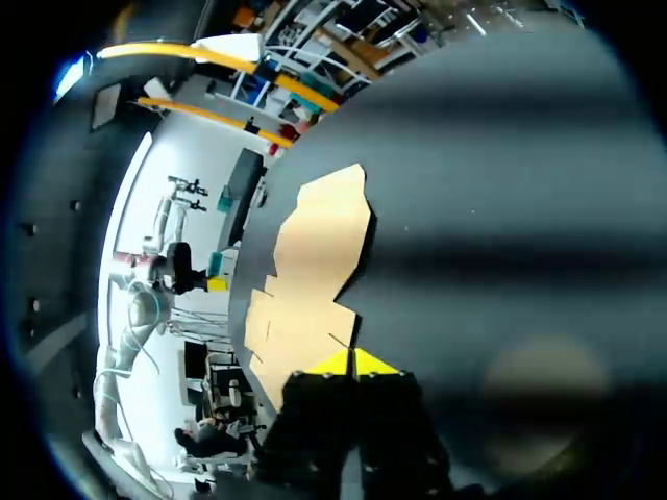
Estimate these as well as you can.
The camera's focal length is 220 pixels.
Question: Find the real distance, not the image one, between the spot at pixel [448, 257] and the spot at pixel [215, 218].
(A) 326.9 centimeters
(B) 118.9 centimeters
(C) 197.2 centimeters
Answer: A

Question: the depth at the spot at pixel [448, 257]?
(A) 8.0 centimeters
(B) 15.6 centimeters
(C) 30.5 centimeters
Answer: B

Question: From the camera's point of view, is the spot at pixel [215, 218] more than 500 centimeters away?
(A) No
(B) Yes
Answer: A

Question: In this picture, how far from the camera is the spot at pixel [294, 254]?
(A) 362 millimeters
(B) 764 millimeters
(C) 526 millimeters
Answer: A

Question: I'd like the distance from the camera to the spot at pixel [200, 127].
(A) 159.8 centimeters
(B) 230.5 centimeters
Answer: B

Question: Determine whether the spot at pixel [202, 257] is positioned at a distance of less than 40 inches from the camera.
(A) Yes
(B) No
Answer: B

